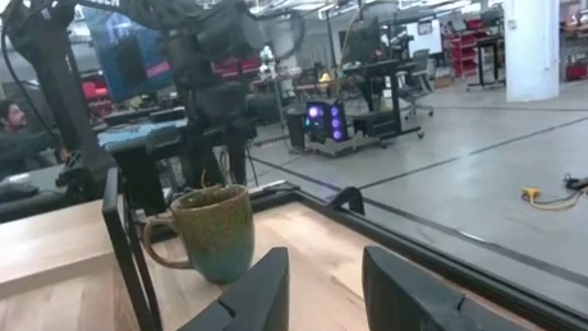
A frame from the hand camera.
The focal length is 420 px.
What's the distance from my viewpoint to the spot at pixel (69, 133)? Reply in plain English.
Measured from the camera, the spot at pixel (69, 133) is 65.0 cm away.
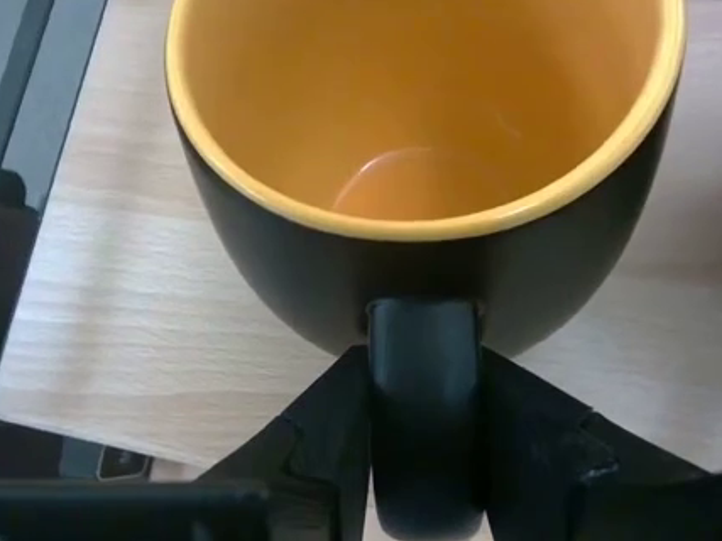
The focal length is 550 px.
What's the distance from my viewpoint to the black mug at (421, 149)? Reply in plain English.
Measured from the camera, the black mug at (421, 149) is 15.6 cm away.
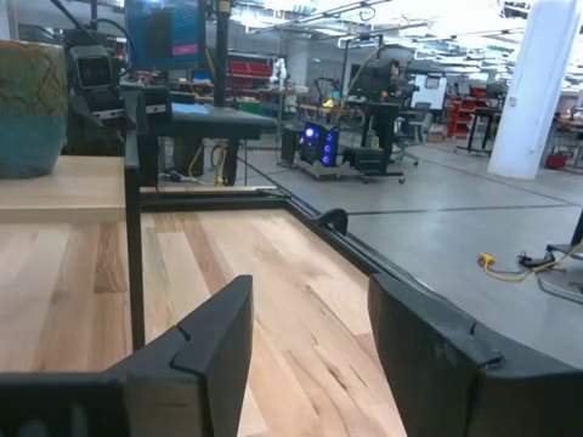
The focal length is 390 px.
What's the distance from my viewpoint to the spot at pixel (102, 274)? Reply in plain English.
Measured from the camera, the spot at pixel (102, 274) is 46.6 cm away.
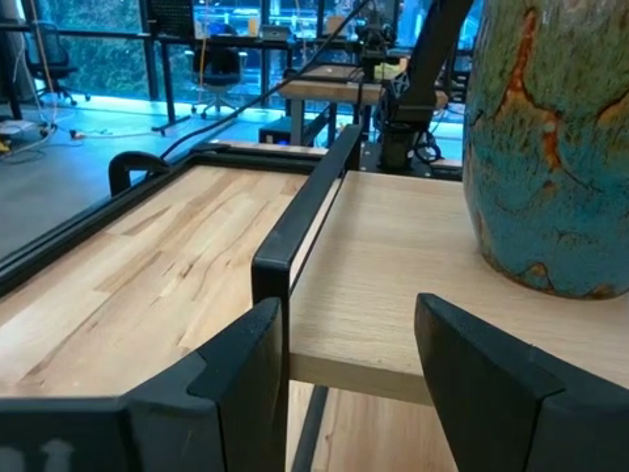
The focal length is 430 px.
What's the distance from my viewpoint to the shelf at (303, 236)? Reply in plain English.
Measured from the camera, the shelf at (303, 236) is 13.3 cm away.
